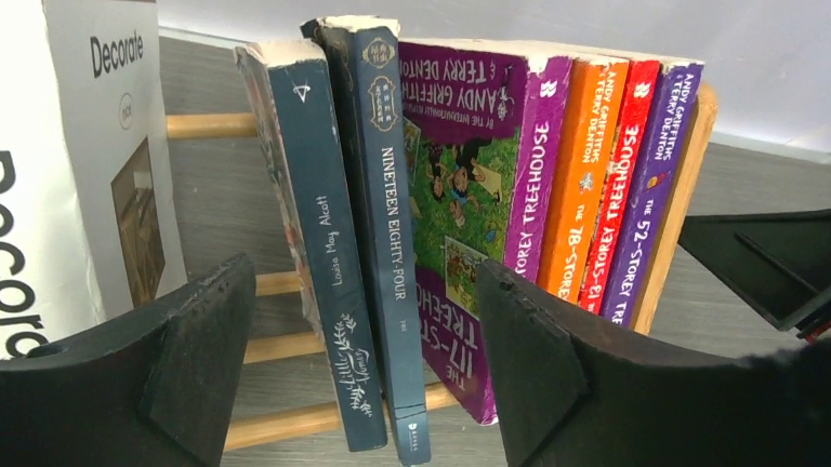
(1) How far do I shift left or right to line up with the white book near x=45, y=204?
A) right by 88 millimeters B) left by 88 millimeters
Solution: B
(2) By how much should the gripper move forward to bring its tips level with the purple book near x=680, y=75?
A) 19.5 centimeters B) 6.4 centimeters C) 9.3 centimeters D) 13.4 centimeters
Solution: C
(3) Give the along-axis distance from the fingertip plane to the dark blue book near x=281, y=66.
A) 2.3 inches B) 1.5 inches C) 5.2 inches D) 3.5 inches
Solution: A
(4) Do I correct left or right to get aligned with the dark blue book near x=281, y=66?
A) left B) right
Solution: A
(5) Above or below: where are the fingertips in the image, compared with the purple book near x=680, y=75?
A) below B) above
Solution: A
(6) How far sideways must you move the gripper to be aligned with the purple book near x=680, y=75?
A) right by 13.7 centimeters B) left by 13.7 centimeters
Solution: A
